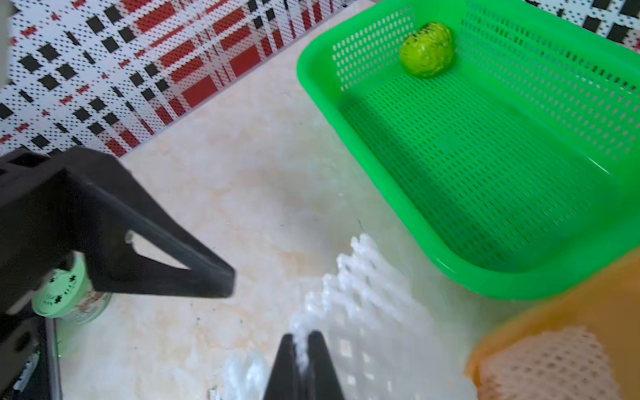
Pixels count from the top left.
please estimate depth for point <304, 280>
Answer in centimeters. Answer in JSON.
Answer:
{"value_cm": 36.5}
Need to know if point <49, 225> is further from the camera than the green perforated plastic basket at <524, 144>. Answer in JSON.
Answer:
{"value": false}
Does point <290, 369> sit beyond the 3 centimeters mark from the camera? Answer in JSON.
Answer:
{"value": true}
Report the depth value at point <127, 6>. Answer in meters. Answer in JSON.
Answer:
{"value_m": 0.467}
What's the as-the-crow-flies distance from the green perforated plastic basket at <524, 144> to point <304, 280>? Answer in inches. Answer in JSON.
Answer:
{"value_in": 11.8}
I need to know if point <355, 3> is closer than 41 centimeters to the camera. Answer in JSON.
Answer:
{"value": false}
